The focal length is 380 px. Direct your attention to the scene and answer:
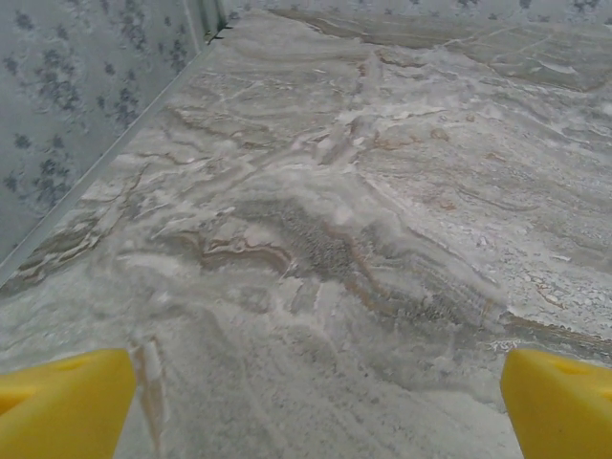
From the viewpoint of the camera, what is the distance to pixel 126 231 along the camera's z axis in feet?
0.747

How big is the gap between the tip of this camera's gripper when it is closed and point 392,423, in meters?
0.085

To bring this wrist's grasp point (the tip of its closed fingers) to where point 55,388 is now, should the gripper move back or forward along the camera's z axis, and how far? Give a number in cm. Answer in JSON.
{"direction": "back", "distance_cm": 2.2}

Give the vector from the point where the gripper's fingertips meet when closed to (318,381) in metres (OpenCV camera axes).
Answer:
(0.005, 0.033, 0.074)

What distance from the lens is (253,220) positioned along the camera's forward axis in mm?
230

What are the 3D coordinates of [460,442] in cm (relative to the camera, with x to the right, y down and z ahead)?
(6.3, 8.6, 15.0)

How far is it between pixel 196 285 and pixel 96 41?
12.22 inches

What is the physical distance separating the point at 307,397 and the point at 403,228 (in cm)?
11.0

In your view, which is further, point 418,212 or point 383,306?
point 418,212

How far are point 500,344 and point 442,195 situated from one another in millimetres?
98

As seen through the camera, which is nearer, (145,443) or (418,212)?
(145,443)

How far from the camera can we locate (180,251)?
21.7 centimetres

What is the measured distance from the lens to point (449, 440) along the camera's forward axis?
5.91 inches

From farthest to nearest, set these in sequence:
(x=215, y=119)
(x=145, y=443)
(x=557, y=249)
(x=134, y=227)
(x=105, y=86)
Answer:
(x=105, y=86) → (x=215, y=119) → (x=134, y=227) → (x=557, y=249) → (x=145, y=443)

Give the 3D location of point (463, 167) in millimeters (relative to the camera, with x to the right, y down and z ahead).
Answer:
(108, -42, 253)

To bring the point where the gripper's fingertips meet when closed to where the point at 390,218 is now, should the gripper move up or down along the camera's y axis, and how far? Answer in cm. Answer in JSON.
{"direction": "up", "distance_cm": 4.1}

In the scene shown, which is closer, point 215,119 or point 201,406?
point 201,406

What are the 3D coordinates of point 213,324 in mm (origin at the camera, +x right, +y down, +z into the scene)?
(-45, 47, 187)

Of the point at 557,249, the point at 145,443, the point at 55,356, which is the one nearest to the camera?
the point at 145,443

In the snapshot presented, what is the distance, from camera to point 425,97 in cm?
31.0

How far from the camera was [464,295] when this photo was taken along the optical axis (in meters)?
0.192

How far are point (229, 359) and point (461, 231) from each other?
0.479ft

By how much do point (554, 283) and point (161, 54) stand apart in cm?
43.9

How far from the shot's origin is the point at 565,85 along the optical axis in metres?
0.313

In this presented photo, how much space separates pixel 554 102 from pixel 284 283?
26.6 centimetres

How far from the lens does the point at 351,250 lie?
21.3 cm

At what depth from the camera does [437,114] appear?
294 millimetres
